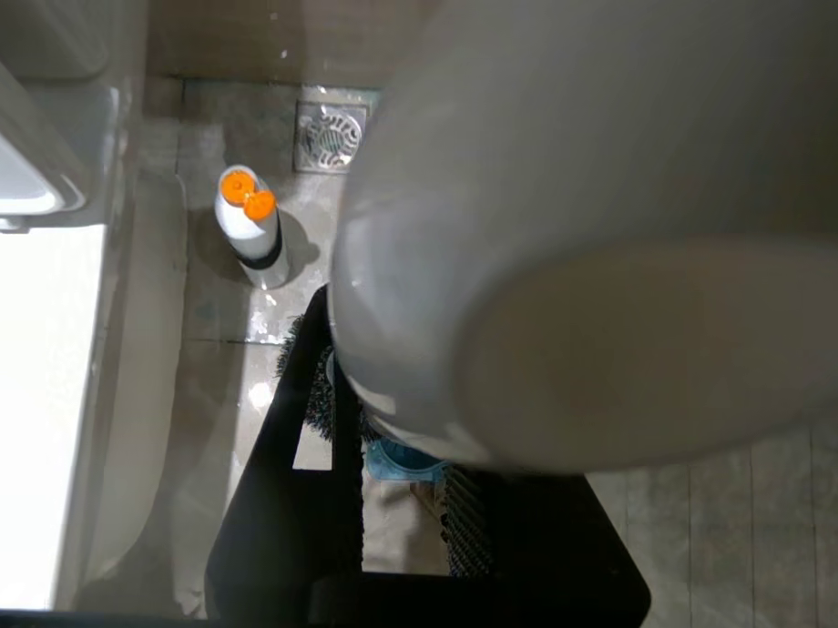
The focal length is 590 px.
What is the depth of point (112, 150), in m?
0.369
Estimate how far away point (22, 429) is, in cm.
35.7
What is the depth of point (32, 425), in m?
0.357
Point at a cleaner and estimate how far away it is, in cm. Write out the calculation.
Position in the image: (246, 212)
Edge pixels: (224, 233), (278, 221)
Apparent size = √((278 - 224)² + (233 - 221)²) = 55 px
Physical size ≈ 5.2 cm
Distance = focal length × physical size / apparent size = 590 × 5.2 / 55 = 55.8 cm
